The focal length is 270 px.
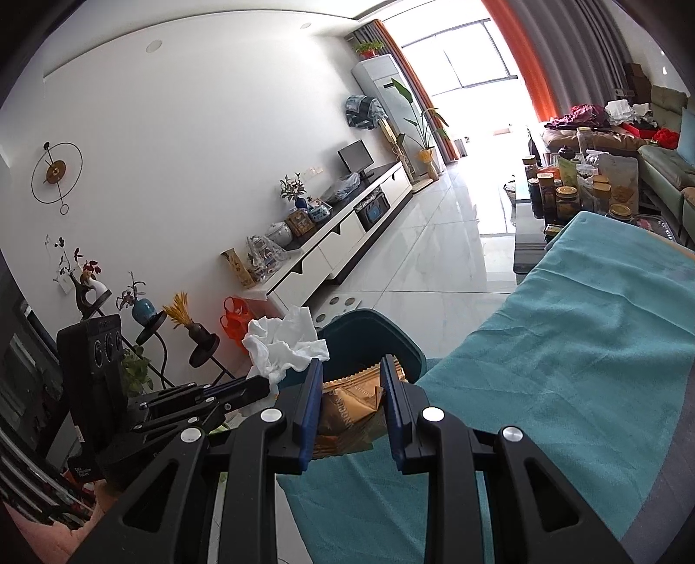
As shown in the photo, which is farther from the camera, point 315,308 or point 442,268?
point 315,308

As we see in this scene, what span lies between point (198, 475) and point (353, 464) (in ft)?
0.47

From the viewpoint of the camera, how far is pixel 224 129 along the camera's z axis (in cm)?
156.1

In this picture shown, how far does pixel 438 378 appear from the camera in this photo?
191mm

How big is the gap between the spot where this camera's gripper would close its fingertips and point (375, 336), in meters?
0.27

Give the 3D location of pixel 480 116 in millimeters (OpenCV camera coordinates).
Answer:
(1918, -2693, 2872)

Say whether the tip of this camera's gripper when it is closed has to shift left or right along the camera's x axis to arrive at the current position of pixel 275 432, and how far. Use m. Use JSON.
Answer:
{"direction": "left", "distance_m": 0.024}

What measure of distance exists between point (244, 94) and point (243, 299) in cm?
174.0

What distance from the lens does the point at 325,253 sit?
1.87m

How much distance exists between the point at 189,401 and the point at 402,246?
6.422 feet

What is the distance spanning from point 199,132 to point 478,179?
101.88 inches

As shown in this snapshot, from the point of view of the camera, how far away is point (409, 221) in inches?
89.88

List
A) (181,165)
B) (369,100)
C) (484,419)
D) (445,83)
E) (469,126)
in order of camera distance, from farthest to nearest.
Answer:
(469,126) > (445,83) > (369,100) > (181,165) > (484,419)

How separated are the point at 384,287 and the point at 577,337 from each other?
1.55 metres

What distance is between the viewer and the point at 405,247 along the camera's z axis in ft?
6.47

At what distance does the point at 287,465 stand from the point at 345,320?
0.34m

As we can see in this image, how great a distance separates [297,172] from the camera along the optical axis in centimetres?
206.3

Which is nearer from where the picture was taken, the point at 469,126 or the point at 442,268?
the point at 442,268

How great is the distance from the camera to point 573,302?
166 millimetres

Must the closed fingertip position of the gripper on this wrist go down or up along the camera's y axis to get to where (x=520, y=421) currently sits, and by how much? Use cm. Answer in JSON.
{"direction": "down", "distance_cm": 4.1}

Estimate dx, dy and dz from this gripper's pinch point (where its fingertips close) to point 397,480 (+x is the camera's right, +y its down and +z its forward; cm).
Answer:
(3.0, 8.1, 1.4)

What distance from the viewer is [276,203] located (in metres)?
1.95

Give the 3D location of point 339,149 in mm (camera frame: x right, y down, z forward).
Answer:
(-108, -1528, 2408)

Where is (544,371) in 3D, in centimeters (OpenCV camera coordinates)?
(13.7, 5.0, 14.6)

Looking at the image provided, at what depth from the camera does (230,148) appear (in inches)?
63.85

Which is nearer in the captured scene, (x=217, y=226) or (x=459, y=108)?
(x=217, y=226)

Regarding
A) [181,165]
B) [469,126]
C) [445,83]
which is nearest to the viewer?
[181,165]
